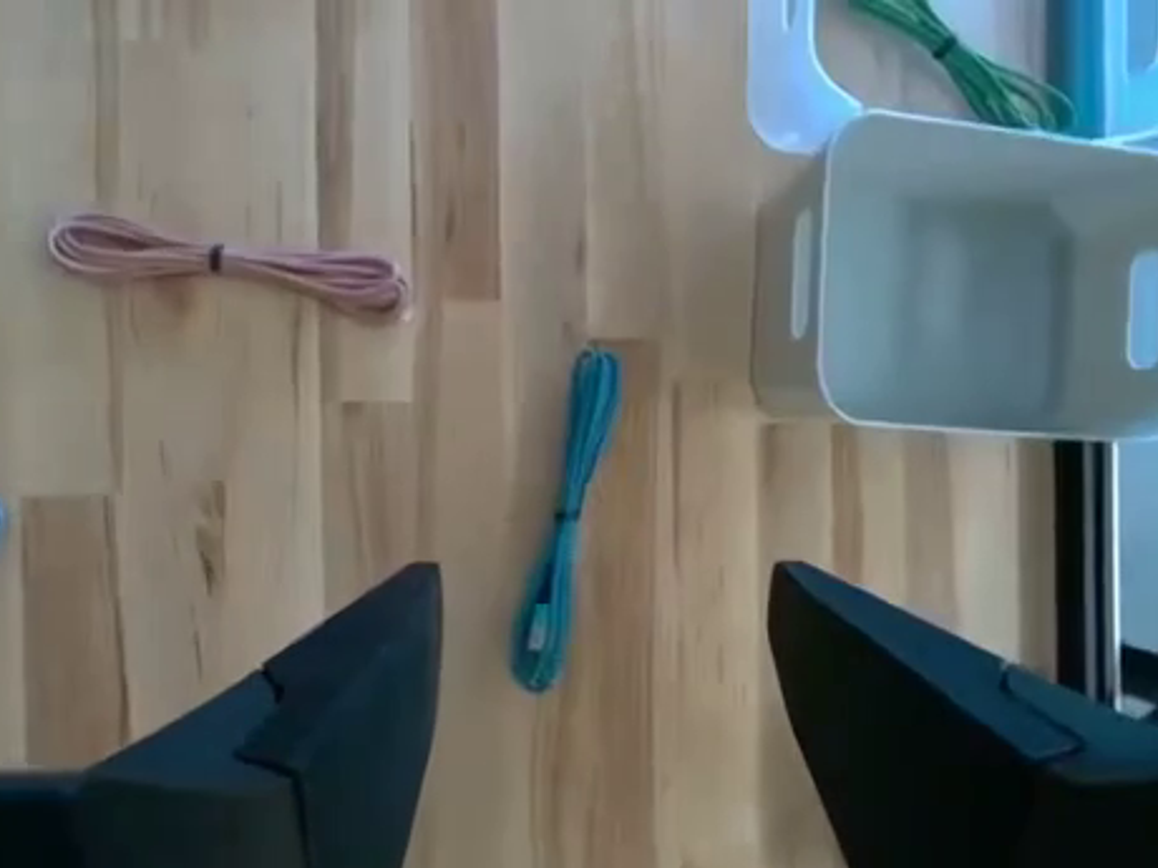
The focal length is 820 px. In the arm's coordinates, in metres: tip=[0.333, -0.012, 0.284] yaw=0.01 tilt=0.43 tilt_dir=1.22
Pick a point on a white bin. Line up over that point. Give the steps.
White bin: pixel (965, 237)
Where the gripper would land: (467, 515)
Offset right in the image ≈ 0.277 m
Offset up in the image ≈ 0.154 m
Image right, in the arm's axes = (cos(yaw), sin(yaw)) = (cos(0.01), sin(0.01)) = (1.000, 0.010)
Image up, in the arm's axes = (-sin(yaw), cos(yaw)) = (-0.010, 1.000)
Move = offset right · image right + offset up · image up = 0.277 · (1.000, 0.010) + 0.154 · (-0.010, 1.000) = (0.275, 0.157) m
Target = tip + move = (0.333, -0.012) + (0.275, 0.157) = (0.608, 0.145) m
Distance to move = √(0.275² + 0.157²) = 0.317 m
Lined up before moving (within 0.02 m)? 0.317 ≥ 0.02, so no
